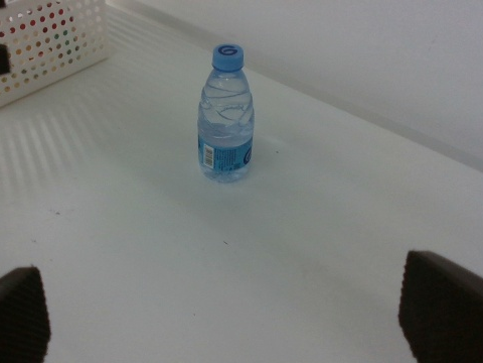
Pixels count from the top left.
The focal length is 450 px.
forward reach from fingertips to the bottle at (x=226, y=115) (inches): 15.7
